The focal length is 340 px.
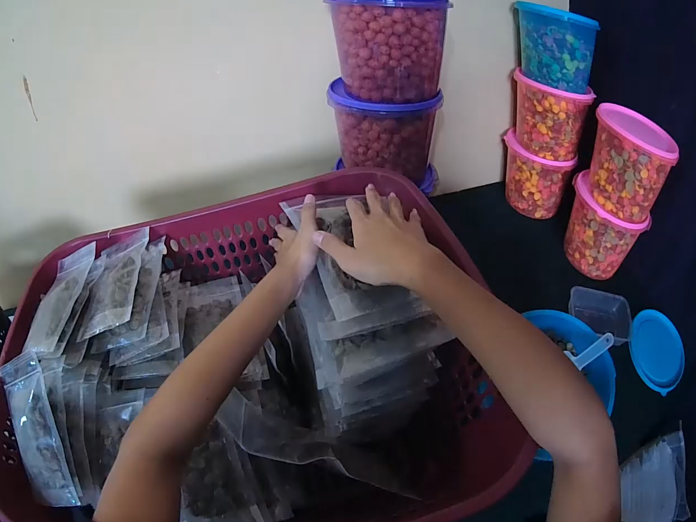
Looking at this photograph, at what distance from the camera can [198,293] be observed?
0.473 metres

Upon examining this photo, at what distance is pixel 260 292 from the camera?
304 millimetres

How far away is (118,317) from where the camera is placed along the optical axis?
12.11 inches

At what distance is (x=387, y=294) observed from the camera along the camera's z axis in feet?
1.068

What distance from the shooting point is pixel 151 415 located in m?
0.195

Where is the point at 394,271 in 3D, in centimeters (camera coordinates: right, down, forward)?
(3.6, 0.8, 26.8)

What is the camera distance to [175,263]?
47.0cm

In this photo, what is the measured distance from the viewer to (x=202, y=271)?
1.621 feet

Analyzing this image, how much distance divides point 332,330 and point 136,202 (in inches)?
27.45

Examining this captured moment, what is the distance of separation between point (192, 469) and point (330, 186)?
38.2cm

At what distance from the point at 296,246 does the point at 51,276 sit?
366mm

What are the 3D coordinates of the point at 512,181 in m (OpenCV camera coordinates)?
(0.439, -0.203, 0.813)

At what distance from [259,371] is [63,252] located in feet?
1.105

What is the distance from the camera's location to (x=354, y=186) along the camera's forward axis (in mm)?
455

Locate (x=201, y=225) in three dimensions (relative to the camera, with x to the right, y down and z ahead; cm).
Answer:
(-20.3, -5.1, 44.6)

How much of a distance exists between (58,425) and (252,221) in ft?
1.210

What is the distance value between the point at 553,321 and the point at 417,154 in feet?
1.182

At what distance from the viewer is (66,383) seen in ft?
0.903
